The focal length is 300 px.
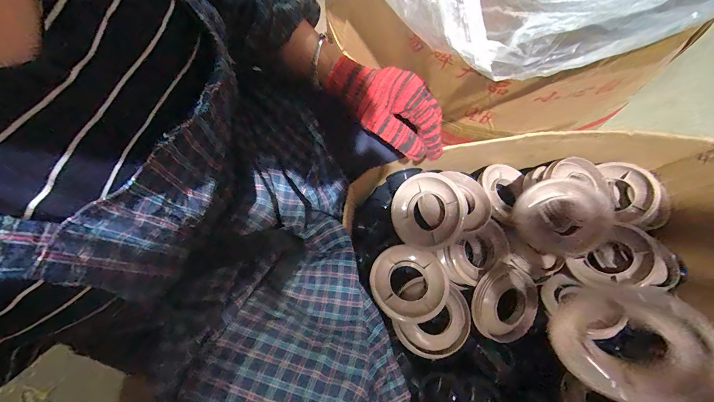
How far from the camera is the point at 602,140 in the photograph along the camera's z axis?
19.89 inches

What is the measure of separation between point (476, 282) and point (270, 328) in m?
0.347

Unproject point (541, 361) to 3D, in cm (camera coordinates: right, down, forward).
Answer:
(30.6, 26.5, 50.3)

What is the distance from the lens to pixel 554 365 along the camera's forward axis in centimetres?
49.1

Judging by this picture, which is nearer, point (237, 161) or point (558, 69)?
point (558, 69)

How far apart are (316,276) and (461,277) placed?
0.855ft

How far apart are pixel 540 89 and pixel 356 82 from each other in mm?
214

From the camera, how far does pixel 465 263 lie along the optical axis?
53.8 cm

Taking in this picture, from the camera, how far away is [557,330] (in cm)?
33.9

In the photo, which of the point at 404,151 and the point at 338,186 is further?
the point at 338,186

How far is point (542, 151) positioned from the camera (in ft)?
1.784

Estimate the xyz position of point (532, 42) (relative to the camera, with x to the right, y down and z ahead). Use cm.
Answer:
(14.1, -12.8, 24.4)

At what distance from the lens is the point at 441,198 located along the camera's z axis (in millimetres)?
490

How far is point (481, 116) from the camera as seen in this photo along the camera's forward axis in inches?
17.40

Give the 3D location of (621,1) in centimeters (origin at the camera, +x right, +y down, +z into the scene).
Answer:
(18.6, -14.0, 21.4)

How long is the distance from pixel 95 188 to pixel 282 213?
0.861 ft

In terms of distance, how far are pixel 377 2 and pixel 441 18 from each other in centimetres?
20.0

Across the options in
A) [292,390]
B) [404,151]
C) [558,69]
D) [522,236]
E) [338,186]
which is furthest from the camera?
[522,236]

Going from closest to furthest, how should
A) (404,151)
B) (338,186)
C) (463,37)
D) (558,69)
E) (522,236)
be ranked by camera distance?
(463,37) < (558,69) < (404,151) < (338,186) < (522,236)

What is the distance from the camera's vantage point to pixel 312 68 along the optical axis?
0.369 metres

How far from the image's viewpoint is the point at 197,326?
309 mm

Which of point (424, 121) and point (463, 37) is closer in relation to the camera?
point (463, 37)

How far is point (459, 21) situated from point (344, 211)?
10.78 inches
